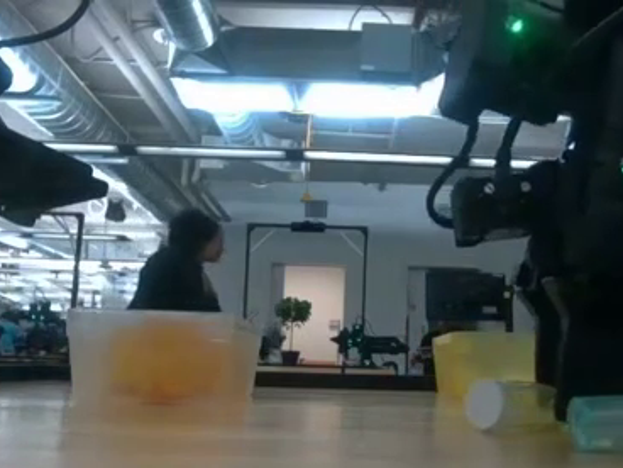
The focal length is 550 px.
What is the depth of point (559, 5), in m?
0.30
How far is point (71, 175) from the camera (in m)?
0.37
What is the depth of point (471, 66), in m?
0.28
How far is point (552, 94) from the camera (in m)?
0.29
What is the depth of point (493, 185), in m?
0.28
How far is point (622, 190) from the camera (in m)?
0.29
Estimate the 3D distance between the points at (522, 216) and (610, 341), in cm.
7.9
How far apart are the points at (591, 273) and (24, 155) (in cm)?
35.3
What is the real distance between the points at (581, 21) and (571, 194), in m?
0.09
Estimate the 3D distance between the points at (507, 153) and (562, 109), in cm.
5.8
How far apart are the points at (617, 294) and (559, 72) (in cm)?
11.8
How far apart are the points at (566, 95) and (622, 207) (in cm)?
10.5
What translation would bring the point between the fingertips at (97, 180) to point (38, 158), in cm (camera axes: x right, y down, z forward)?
-2.5, -0.8, -3.1
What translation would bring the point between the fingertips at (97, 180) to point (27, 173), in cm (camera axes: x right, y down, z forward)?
-3.0, 0.3, -3.3
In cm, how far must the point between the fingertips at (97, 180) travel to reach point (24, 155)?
4.7
